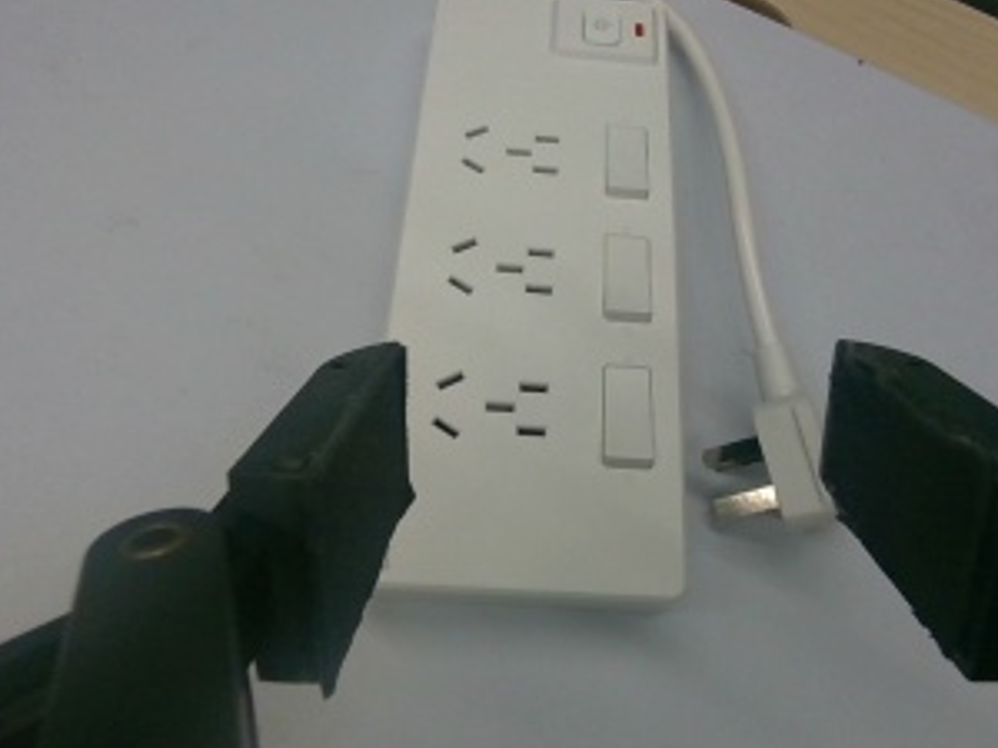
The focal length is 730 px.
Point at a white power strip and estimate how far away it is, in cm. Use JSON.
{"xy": [543, 300], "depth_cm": 21.3}
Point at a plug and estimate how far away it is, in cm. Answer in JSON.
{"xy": [793, 467], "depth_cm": 19.1}
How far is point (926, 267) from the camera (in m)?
0.260
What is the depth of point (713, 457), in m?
0.208
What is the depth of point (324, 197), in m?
0.250
